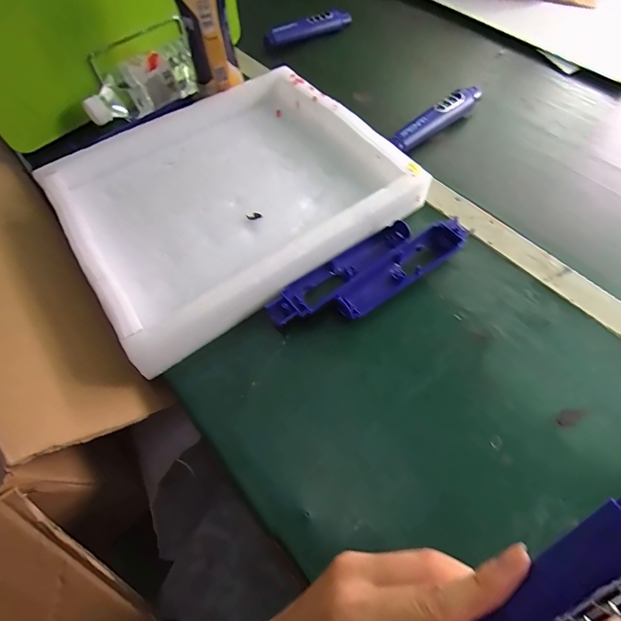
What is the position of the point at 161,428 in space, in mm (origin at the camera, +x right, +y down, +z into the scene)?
(-150, 119, 361)

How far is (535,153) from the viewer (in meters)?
0.497

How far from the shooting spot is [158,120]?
455 mm

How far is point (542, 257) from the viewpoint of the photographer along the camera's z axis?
1.273 ft

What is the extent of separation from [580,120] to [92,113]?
669mm

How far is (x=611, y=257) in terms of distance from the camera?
44.1 cm

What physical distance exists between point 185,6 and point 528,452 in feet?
1.810

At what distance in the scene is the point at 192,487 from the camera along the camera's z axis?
480mm

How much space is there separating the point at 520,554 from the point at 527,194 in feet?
1.534

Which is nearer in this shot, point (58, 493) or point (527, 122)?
point (58, 493)

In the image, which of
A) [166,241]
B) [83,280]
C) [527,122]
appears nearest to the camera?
[166,241]

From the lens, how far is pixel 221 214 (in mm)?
406

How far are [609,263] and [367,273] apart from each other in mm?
320

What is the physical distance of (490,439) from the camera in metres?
0.299

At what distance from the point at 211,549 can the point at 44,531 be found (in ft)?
0.650

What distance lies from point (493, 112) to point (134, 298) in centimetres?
54.2

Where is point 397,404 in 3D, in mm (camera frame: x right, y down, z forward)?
(76, 82, 312)

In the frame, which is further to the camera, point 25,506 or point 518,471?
point 518,471

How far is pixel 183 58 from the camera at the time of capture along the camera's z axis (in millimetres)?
531

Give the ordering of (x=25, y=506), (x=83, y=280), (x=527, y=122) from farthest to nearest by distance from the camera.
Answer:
(x=83, y=280), (x=527, y=122), (x=25, y=506)

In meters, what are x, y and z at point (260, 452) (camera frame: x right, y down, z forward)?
(-0.039, 0.111, 0.281)

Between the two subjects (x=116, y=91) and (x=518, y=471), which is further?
(x=116, y=91)

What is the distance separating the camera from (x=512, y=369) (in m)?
0.329
